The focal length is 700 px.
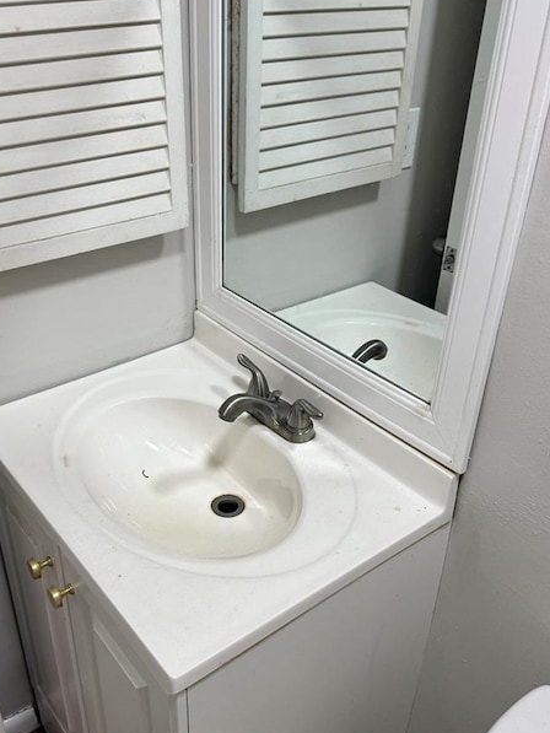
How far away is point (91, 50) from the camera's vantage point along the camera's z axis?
41.9 inches

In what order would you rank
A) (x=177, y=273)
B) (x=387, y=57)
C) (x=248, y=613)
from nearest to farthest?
(x=248, y=613)
(x=387, y=57)
(x=177, y=273)

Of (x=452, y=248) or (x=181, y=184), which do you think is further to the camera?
(x=181, y=184)

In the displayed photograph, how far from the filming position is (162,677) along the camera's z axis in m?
0.79

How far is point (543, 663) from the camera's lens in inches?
39.5

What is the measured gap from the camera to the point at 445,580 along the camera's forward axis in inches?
44.0

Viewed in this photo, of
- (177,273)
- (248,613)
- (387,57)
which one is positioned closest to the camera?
(248,613)

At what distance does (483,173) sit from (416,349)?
11.9 inches

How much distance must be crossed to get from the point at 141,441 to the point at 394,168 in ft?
2.15

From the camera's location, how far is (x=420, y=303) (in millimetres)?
1083

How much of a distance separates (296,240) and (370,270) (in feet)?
0.56

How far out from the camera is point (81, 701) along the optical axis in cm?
120

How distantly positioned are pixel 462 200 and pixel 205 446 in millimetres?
648

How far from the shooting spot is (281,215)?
1.31 m

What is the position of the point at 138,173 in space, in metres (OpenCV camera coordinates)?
(-0.23, -0.33, 1.19)

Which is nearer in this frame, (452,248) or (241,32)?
(452,248)

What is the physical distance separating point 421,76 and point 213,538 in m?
0.78

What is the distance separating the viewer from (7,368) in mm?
1216

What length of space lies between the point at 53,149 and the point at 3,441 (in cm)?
48

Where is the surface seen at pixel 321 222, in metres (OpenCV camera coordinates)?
(0.08, -0.25, 1.27)

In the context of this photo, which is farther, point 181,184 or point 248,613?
point 181,184

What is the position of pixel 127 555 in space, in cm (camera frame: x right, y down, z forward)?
(-20, 26, 94)

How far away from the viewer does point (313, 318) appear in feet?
4.13
